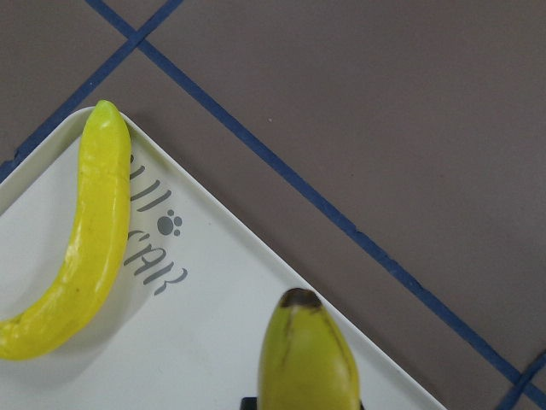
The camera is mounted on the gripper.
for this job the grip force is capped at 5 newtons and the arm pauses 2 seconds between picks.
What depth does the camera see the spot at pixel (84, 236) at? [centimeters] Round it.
27 cm.
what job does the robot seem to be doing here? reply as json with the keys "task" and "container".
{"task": "picking or placing yellow fruit-like items", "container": "white tray"}
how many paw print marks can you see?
there is one paw print mark.
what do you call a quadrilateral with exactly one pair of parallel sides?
a trapezoid (or trapezium)
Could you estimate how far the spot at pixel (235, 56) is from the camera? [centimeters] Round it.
32 cm.
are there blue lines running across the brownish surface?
yes, blue lines cross the brownish surface.
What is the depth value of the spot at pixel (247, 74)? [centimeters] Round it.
32 cm.
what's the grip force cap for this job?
the grip force is capped at 5 newtons.
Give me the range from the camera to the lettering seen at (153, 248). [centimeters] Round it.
30 cm.
